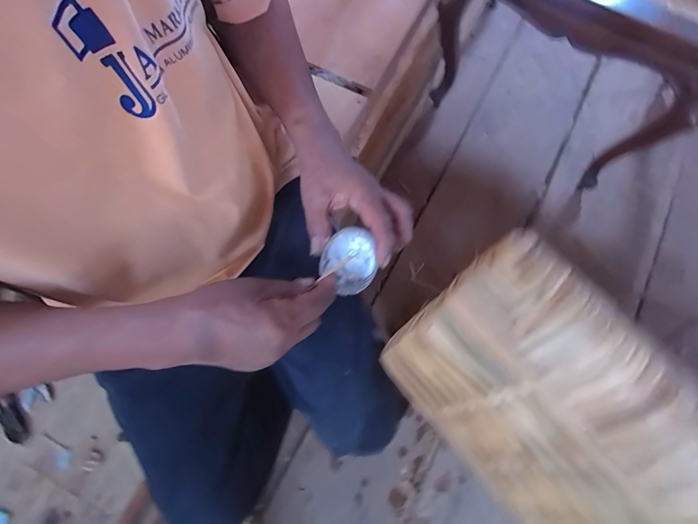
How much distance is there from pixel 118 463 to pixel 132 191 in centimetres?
43.7

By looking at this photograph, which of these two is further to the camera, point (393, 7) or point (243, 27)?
point (393, 7)

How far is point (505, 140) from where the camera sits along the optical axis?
0.960 m

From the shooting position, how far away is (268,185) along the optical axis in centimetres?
35.4

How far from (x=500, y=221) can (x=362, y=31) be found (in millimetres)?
580

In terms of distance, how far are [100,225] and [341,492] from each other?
72.4cm

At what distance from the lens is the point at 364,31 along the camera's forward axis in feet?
2.222

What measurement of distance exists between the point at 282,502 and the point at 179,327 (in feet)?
2.179

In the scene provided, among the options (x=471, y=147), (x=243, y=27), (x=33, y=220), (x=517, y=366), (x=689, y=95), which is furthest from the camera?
(x=471, y=147)

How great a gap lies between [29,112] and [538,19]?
798 millimetres

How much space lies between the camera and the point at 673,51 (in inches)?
21.56

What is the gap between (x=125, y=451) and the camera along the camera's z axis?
487 millimetres

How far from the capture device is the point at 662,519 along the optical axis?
0.160 m

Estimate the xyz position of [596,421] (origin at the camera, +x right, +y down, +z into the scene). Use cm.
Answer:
(12.8, 8.2, 16.9)

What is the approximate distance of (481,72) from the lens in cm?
101.6

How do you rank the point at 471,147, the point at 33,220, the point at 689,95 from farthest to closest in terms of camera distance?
1. the point at 471,147
2. the point at 689,95
3. the point at 33,220

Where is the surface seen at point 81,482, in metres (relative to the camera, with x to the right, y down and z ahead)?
(-0.367, 0.302, 0.451)

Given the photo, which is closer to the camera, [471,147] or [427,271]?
[427,271]

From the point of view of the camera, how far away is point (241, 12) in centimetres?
31.6

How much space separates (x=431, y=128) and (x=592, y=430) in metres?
1.006

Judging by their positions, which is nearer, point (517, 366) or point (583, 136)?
point (517, 366)

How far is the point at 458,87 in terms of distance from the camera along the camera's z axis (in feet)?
3.346

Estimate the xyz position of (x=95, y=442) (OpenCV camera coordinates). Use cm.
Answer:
(-36.1, 25.6, 46.7)
